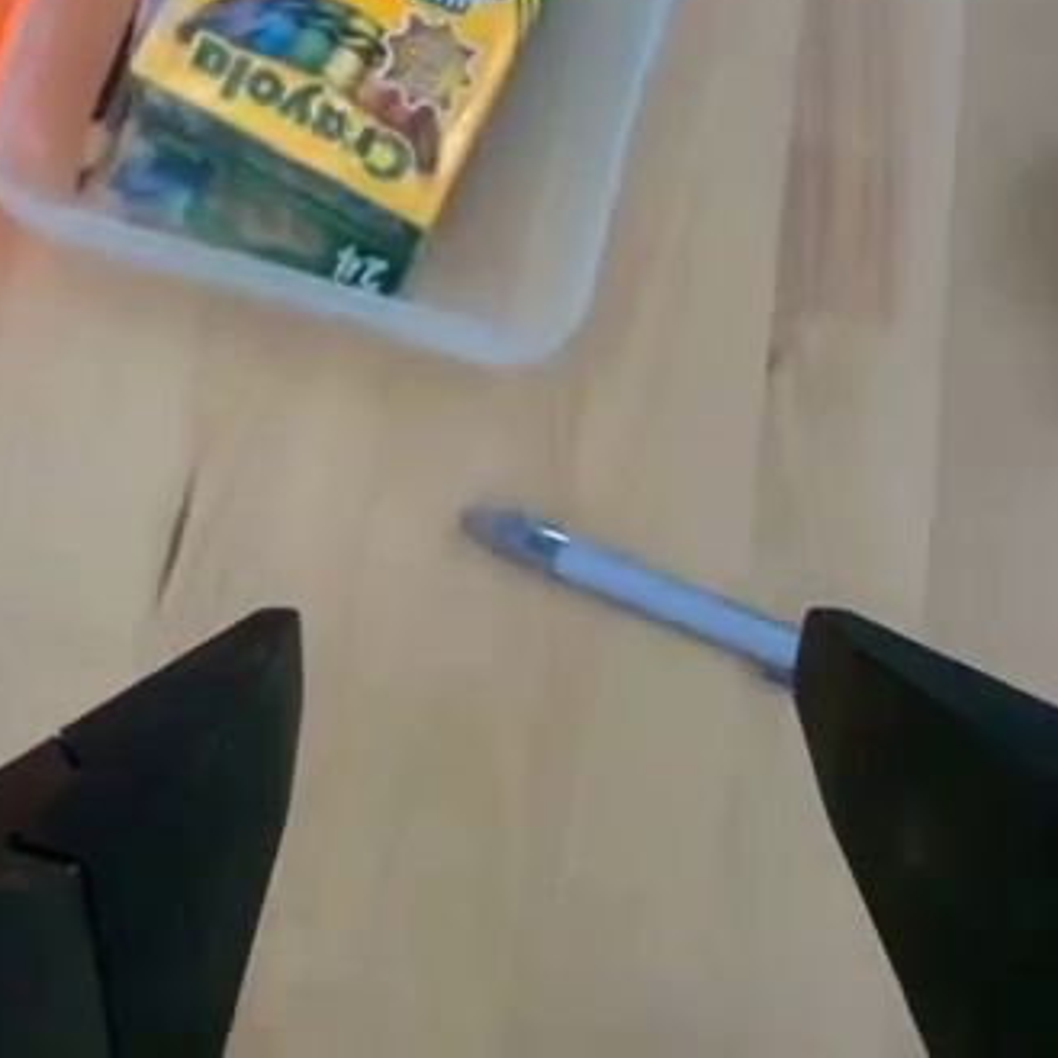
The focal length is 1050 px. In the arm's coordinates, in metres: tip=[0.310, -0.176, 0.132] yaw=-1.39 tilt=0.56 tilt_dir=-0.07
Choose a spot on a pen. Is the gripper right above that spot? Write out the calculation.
Pen: pixel (651, 590)
Where the gripper would land: (405, 685)
Error right in the picture ≈ 0.057 m
Error up in the picture ≈ 0.021 m
Picture right, in the arm's axes = (cos(yaw), sin(yaw)) = (cos(-1.39), sin(-1.39)) = (0.180, -0.984)
Picture up, in the arm's axes = (-sin(yaw), cos(yaw)) = (0.984, 0.180)
Move = error right × picture right + error up × picture up = 0.057 × (0.180, -0.984) + 0.021 × (0.984, 0.180) = (0.031, -0.052) m
New position = tip + move = (0.310, -0.176) + (0.031, -0.052) = (0.341, -0.228) m
Distance to move = √(0.031² + (-0.052)²) = 0.061 m
Lined up (within 0.02 m)? 0.061 ≥ 0.02, so no
